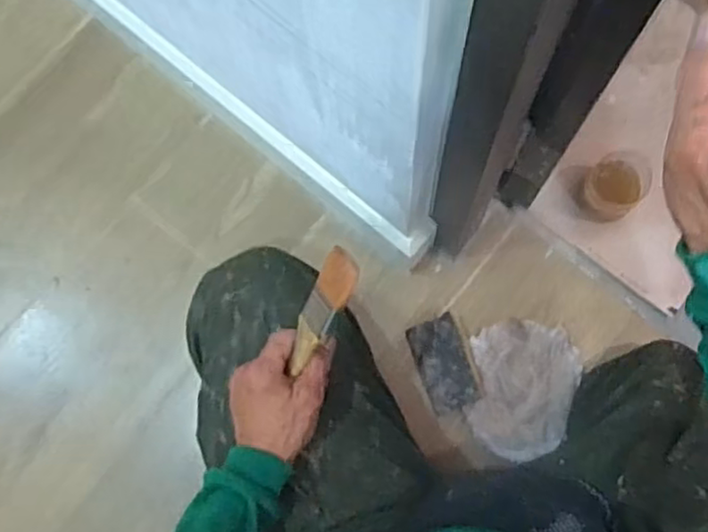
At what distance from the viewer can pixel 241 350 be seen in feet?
2.197

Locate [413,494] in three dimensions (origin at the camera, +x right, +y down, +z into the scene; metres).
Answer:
(0.057, 0.216, 0.607)

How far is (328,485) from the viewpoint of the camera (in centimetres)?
58.4

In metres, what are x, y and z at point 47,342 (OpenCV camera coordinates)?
(-0.379, 0.104, 0.918)

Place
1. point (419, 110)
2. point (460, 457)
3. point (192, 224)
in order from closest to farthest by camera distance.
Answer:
point (419, 110) < point (460, 457) < point (192, 224)

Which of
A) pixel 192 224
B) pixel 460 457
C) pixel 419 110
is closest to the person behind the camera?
pixel 419 110

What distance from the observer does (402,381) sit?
0.872 metres

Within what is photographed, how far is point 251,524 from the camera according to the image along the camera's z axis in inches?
21.02

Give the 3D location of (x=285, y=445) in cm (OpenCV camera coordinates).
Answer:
(-5.5, 15.2, 56.2)

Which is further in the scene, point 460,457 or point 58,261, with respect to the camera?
point 58,261

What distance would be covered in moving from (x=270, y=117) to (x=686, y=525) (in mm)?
617

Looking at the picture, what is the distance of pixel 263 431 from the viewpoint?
0.560 meters

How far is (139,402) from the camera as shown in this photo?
2.885 ft

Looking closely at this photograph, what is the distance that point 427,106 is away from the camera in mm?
511

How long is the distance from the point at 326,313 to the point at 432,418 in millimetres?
350

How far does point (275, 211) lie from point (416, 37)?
0.537 meters

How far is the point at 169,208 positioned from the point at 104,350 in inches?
7.84

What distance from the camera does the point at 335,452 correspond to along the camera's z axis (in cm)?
60.7

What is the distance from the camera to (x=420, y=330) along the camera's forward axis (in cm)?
87.6

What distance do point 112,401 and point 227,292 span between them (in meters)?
0.277

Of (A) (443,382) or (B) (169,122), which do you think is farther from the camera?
(B) (169,122)

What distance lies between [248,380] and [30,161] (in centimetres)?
58.8
